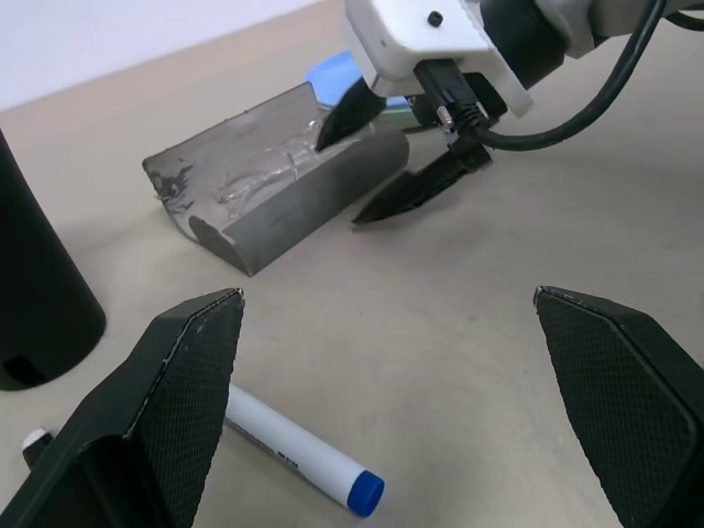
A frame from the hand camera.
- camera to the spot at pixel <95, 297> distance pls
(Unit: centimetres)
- Close to 25.5cm.
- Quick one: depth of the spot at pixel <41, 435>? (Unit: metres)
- Roughly 0.179m.
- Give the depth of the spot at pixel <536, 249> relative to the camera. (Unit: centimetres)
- Its depth is about 23.3cm.
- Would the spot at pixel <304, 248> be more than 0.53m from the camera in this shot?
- No.
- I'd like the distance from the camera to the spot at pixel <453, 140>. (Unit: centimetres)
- Looks like 19.7cm.
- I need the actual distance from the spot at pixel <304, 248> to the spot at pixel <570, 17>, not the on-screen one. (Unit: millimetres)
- Roughly 180mm.
